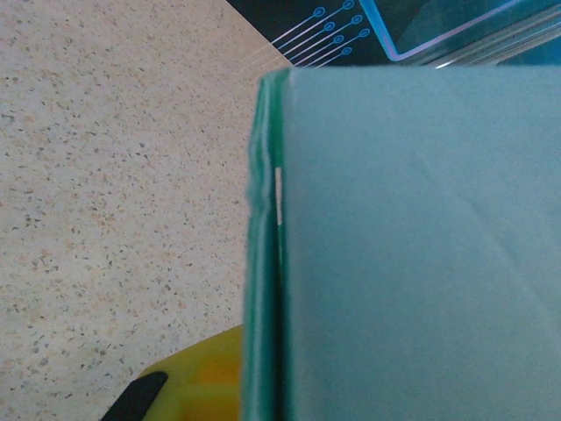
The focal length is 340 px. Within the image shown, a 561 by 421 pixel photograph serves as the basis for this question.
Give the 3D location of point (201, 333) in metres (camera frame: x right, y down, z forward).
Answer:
(-0.058, 0.091, 0.249)

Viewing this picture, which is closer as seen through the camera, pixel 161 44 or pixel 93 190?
pixel 93 190

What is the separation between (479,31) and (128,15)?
0.592 meters

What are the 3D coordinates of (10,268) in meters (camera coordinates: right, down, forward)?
(-0.129, 0.028, 0.162)

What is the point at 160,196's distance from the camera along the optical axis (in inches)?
9.99

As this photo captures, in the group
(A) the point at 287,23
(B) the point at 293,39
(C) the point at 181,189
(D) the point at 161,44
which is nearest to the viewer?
(C) the point at 181,189

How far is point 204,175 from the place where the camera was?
0.304m

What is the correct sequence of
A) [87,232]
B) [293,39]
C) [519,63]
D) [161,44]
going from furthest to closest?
[519,63] → [293,39] → [161,44] → [87,232]

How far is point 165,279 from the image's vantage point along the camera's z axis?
0.236m

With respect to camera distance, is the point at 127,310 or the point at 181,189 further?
the point at 181,189

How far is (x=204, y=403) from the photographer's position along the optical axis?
61 millimetres

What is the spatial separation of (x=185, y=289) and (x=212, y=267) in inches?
1.40

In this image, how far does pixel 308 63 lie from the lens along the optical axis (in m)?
0.597

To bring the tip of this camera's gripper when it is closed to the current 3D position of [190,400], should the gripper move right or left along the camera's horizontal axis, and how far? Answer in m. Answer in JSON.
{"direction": "left", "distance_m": 0.017}

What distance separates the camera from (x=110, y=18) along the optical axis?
0.261 m

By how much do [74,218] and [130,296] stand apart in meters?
0.057

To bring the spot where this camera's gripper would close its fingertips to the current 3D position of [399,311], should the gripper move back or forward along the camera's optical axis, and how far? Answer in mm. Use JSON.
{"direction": "back", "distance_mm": 34}

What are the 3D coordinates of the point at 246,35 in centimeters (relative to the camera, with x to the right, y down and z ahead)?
(-4.6, -23.8, 46.4)

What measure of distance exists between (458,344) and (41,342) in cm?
18.6

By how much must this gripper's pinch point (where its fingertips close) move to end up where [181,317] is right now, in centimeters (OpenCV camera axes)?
(-7.1, 4.1, 14.5)

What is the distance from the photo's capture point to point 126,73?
0.851ft

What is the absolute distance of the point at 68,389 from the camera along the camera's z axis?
0.550 ft

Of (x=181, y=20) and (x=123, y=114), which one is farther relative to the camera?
(x=181, y=20)

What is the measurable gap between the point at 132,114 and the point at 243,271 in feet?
0.524

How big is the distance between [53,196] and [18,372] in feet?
0.291

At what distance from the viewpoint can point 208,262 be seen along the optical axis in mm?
277

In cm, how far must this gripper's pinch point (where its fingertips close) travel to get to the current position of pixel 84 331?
14.2
